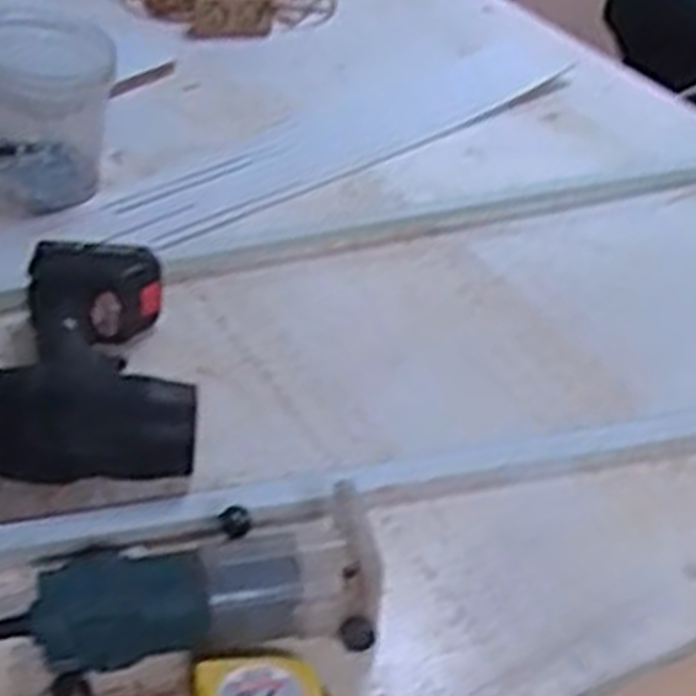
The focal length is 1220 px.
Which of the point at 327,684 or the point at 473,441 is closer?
the point at 327,684

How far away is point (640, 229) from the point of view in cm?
135.8

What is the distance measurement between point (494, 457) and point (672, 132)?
0.741m

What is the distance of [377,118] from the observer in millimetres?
1573

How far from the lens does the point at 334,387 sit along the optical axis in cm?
106.0

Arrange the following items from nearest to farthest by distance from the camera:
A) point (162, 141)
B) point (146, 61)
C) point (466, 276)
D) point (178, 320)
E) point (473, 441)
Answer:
1. point (473, 441)
2. point (178, 320)
3. point (466, 276)
4. point (162, 141)
5. point (146, 61)

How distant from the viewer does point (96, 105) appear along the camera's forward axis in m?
1.365

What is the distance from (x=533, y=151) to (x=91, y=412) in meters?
0.795

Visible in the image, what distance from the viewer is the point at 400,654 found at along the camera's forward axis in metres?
0.828

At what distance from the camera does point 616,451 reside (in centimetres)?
101.8

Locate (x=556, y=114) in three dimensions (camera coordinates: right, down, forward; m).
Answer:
(0.275, -0.309, 1.618)

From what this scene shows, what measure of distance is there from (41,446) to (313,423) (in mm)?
223

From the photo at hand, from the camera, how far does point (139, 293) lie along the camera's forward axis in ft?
3.571

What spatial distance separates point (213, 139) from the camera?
59.33 inches

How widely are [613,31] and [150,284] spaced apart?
1809 millimetres

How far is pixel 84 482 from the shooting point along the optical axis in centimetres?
93.5

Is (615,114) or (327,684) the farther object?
(615,114)

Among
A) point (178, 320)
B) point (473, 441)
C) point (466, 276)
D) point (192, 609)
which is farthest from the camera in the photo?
point (466, 276)

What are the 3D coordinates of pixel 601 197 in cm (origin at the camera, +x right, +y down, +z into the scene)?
(29.3, -17.4, 142.4)

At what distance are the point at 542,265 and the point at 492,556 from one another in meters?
0.453

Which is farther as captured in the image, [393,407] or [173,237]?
[173,237]

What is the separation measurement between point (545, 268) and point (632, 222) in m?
0.160

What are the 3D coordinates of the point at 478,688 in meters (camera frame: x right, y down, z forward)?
(0.086, 0.225, 0.809)
